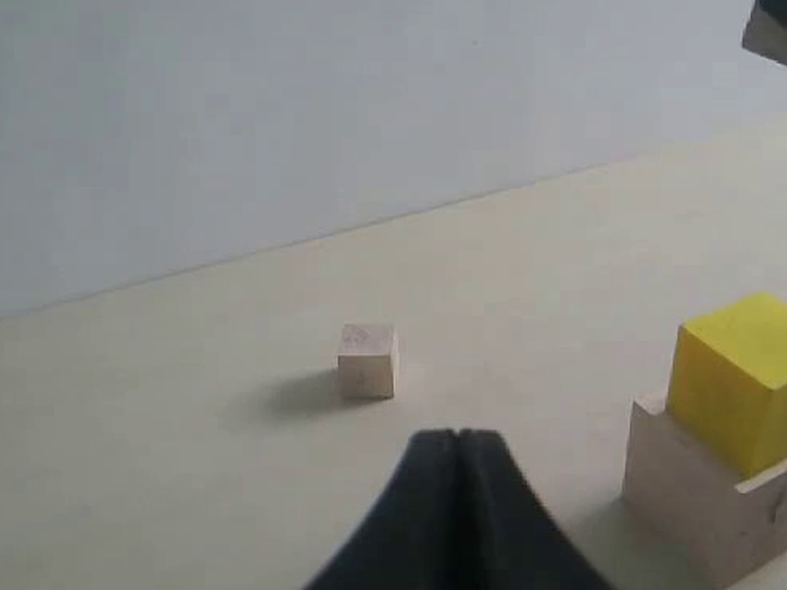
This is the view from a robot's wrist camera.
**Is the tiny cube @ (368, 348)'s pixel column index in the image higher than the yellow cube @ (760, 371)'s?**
No

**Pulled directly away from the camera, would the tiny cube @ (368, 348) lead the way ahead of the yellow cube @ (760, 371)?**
Yes

